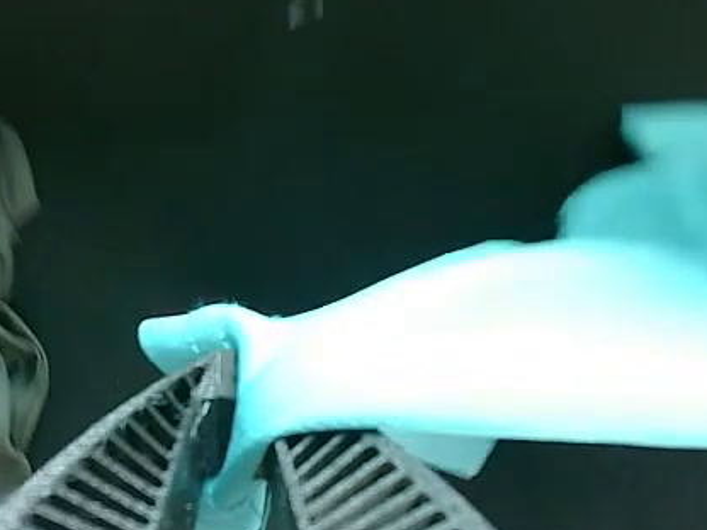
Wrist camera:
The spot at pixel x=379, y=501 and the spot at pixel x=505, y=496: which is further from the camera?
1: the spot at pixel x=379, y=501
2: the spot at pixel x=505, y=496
2: the spot at pixel x=505, y=496
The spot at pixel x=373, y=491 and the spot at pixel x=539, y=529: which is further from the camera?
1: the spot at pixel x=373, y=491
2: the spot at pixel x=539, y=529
2: the spot at pixel x=539, y=529
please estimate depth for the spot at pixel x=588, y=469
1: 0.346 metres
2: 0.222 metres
1: 0.346 metres
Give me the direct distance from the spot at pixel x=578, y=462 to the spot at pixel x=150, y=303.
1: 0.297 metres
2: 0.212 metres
2: 0.212 metres
